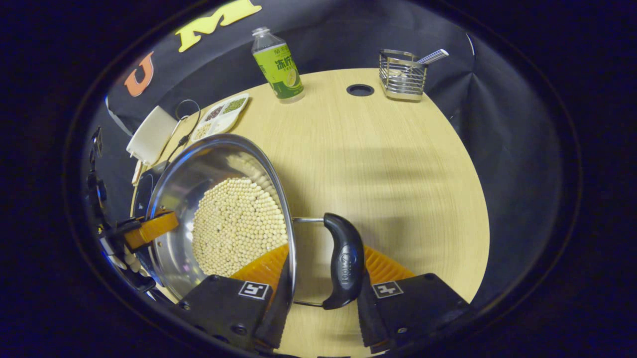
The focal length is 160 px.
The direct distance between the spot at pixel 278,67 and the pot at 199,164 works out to 22.1 cm.
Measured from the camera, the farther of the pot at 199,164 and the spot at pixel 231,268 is the pot at 199,164.
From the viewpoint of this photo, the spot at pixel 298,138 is 23.7 cm away.
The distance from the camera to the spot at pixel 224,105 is 33.6 cm.
